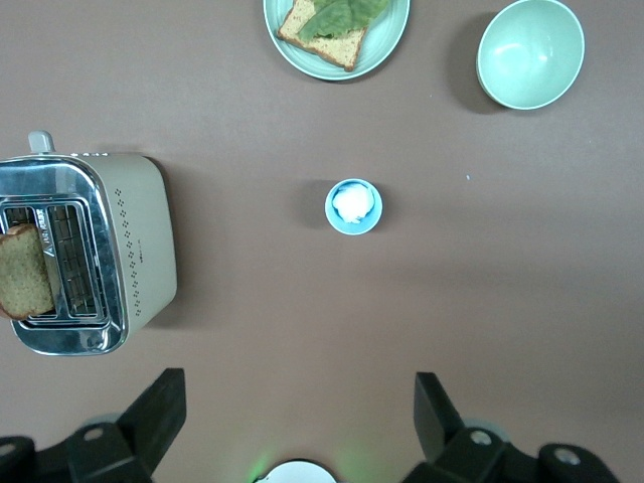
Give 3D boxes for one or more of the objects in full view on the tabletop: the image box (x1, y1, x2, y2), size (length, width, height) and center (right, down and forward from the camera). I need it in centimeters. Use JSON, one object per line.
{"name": "small blue bowl", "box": [325, 178, 382, 235], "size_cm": [7.8, 7.7, 6.7], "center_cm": [4.6, -5.5, 57.9]}

